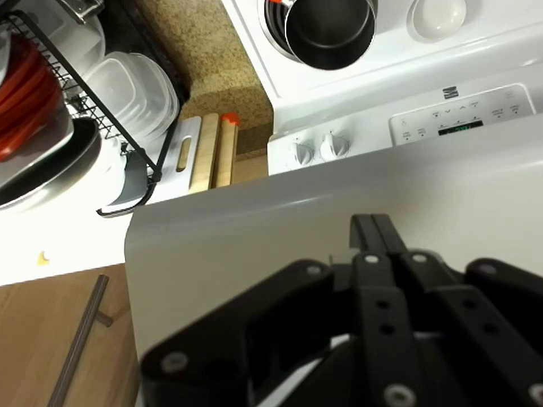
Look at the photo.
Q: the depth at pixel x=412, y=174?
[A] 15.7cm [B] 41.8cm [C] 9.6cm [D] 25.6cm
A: [D] 25.6cm
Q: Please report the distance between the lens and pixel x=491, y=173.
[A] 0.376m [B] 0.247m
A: [B] 0.247m
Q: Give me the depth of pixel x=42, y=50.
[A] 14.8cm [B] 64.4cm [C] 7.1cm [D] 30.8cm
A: [B] 64.4cm
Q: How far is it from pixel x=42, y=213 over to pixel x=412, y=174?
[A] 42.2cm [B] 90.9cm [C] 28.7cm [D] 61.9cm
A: [D] 61.9cm
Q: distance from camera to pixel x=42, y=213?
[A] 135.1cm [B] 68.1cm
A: [B] 68.1cm
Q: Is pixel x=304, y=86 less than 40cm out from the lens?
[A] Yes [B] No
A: [B] No
